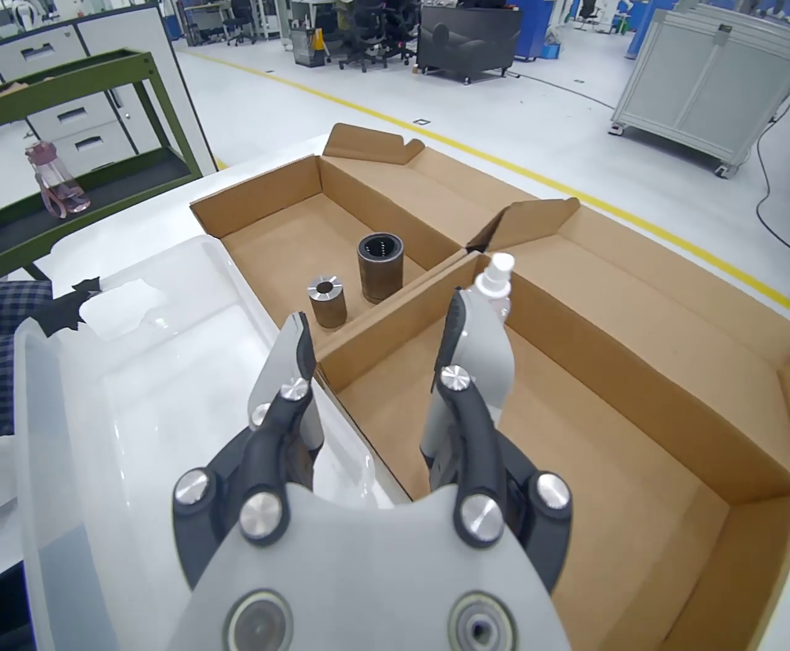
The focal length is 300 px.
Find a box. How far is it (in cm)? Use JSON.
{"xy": [651, 389], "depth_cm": 23.5}
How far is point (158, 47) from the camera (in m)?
1.306
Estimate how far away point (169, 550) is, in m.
0.224
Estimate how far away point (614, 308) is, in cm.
28.4
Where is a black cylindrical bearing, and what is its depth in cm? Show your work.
Location: (374, 267)
Endpoints: (360, 267), (402, 267)
Apparent size = 402 - 360 = 42 px
Real size ≈ 4.7 cm
Distance from the camera = focal length * real size / apparent size = 300 * 4.7 / 42 = 33.6 cm
